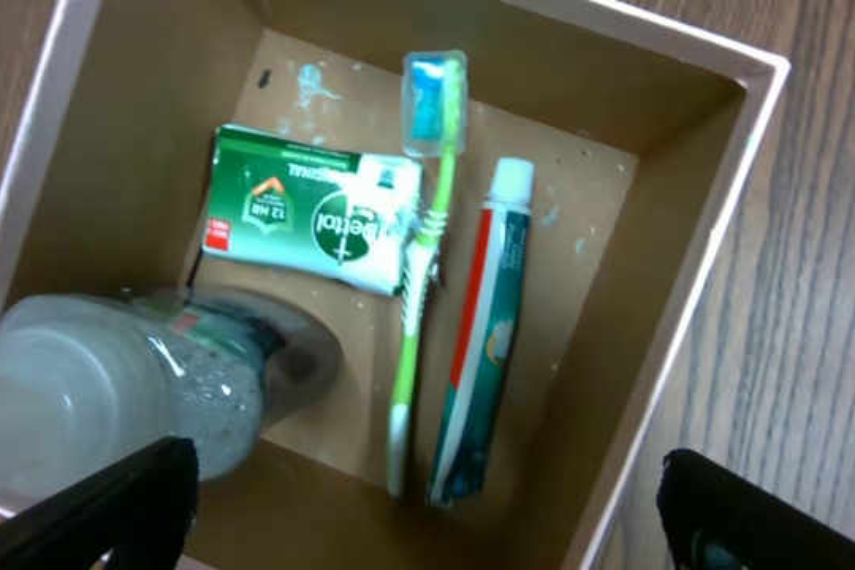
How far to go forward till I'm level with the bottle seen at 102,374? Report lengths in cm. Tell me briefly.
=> Around 2.6 centimeters to go.
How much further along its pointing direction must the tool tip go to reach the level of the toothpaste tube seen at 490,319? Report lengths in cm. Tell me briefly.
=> 10.8 centimeters ahead.
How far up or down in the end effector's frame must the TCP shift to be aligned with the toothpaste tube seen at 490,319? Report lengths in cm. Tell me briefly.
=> Shift 3.0 centimeters down.
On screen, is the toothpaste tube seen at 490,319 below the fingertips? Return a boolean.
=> False.
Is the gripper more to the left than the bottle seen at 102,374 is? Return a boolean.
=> false
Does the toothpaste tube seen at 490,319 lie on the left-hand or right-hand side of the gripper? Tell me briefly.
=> Going by the photo, right.
